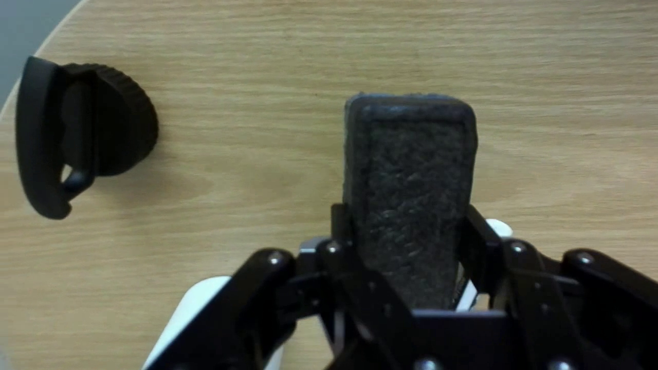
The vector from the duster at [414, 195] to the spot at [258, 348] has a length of eight centimetres.
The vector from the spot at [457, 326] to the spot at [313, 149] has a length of seventeen centimetres.
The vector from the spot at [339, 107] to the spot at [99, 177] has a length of eighteen centimetres.
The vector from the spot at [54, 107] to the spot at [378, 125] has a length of sixteen centimetres.
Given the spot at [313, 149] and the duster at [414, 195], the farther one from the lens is the spot at [313, 149].
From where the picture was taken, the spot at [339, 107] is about twenty-four centimetres away.
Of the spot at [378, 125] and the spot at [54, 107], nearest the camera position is the spot at [378, 125].
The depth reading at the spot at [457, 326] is nine centimetres.
